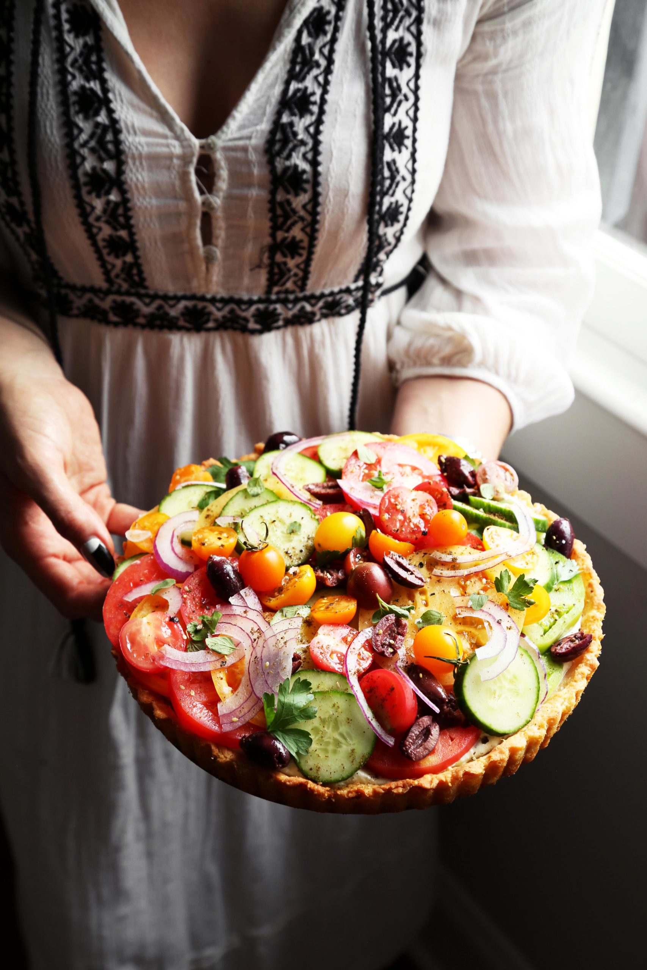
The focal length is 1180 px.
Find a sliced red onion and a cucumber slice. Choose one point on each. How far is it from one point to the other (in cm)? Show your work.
Sliced red onion: pixel (358, 689), depth: about 55.6 cm
Cucumber slice: pixel (337, 738), depth: about 55.9 cm
Gap in the image plane: about 2.6 cm
Depth gap = 55.9 - 55.6 = 0.3 cm
Straight-line distance = sqrt(gap in the image plane^2 + depth gap^2) = sqrt(2.6^2 + 0.3^2) = 2.6 cm
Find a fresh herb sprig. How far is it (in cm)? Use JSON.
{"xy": [290, 714], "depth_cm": 55.5}
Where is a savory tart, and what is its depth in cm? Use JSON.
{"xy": [356, 622], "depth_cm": 59.7}
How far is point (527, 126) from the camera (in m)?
0.714
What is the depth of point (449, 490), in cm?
64.7
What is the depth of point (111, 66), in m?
0.639
